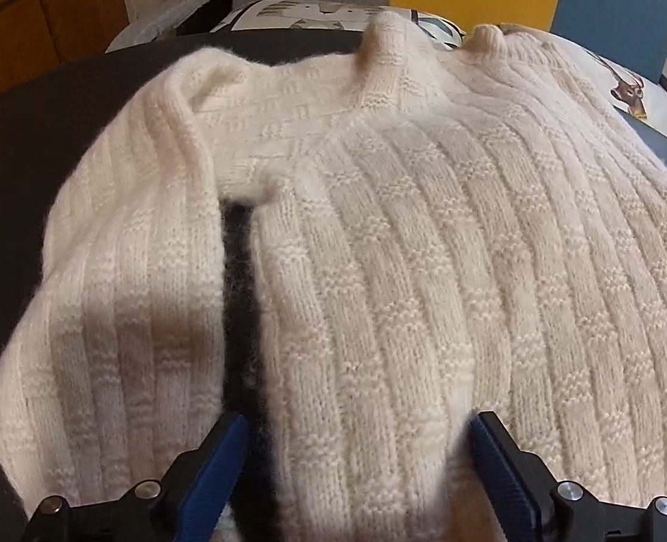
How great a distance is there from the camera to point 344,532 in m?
0.09

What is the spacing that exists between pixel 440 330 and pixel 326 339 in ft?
0.12

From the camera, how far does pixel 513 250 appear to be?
127 mm

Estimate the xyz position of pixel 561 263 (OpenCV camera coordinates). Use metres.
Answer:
(0.089, -0.005, 0.125)

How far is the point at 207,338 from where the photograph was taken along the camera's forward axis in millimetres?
120

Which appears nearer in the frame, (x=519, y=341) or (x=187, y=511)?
(x=187, y=511)

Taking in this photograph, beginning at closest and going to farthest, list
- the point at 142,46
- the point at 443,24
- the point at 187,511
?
the point at 187,511 → the point at 142,46 → the point at 443,24

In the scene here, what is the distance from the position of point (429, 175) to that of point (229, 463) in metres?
0.13

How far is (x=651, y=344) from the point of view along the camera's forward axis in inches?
4.14

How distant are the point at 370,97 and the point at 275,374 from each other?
0.512 ft

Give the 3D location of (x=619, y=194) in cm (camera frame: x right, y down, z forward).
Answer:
(14.4, -4.5, 14.2)

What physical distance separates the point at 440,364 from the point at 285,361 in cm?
4.9

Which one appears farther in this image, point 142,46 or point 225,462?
point 142,46

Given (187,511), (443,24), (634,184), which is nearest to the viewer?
(187,511)

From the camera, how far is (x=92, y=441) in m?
0.11

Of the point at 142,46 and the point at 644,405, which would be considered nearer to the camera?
the point at 644,405

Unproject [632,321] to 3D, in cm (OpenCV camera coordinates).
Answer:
(12.2, 1.7, 11.1)

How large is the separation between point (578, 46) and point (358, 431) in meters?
0.90

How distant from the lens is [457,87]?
0.20m

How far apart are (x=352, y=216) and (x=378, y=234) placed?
1.3 centimetres

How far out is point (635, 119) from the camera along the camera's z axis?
0.31 meters

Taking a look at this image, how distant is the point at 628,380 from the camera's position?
0.332 ft

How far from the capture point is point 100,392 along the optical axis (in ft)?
0.37
